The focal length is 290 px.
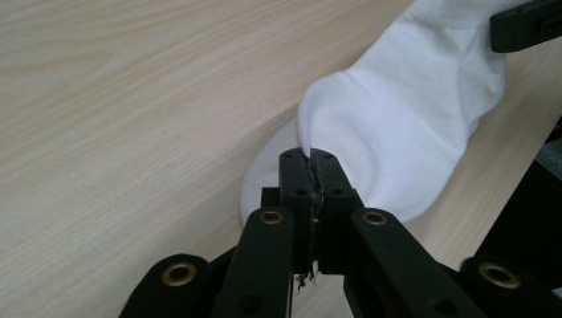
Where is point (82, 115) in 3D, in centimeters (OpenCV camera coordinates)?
(-11.1, -2.4, 16.0)

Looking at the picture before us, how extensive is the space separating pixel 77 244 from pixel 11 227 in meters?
0.030

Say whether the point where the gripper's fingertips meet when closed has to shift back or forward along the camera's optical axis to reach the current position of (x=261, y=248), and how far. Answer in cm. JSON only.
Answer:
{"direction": "back", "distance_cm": 5.4}

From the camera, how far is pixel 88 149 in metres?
0.152

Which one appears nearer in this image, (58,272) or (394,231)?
(394,231)

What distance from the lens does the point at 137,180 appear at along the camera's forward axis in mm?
150

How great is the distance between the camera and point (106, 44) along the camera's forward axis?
0.609 ft

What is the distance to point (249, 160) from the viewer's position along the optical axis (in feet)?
0.552

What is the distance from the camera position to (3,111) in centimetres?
15.2

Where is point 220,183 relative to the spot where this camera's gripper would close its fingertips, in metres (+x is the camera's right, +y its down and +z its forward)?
(-0.043, 0.006, 0.045)

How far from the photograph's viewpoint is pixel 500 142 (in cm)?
21.7

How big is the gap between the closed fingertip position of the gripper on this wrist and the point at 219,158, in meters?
0.069

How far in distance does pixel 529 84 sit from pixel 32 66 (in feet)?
1.260

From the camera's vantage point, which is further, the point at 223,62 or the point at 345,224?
the point at 223,62

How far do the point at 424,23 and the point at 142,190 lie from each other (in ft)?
0.592

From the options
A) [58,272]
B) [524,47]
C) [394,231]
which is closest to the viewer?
[394,231]

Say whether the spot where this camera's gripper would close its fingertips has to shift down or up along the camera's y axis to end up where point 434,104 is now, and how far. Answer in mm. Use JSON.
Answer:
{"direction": "up", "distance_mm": 40}

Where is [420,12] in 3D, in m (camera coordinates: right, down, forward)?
(0.080, -0.084, 0.163)

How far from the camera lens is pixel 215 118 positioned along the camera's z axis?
0.579 feet

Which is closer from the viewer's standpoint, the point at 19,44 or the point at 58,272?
the point at 58,272

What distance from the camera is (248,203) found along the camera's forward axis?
156mm

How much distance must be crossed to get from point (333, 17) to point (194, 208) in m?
0.197

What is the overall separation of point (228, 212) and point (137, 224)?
4.5 centimetres

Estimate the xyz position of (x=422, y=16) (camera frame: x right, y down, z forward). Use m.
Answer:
(0.080, -0.081, 0.163)

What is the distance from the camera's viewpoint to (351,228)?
0.069 m

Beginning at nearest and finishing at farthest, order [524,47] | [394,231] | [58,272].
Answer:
[394,231] < [58,272] < [524,47]

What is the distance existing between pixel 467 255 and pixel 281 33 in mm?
197
